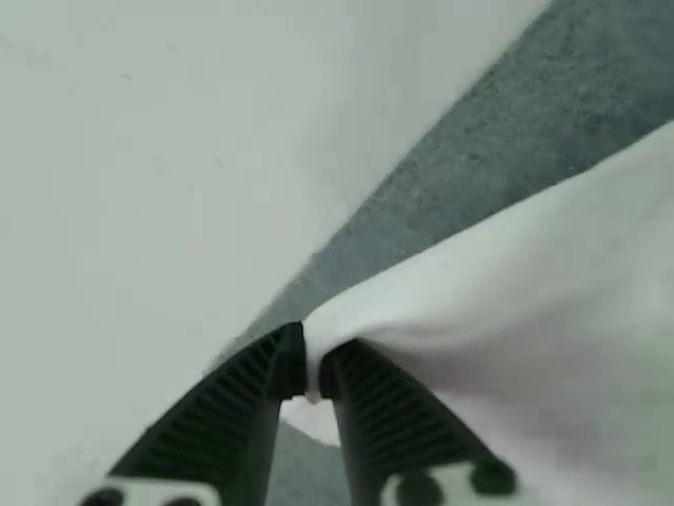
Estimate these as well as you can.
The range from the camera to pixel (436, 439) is 8.7 centimetres.
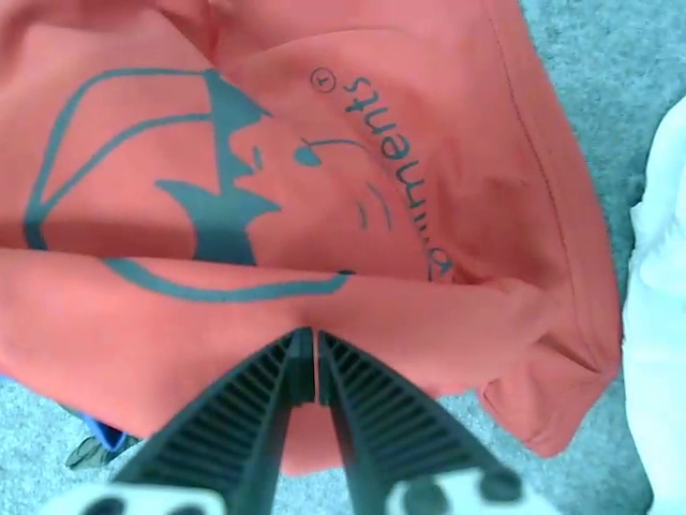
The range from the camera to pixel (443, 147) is 22.8 centimetres.
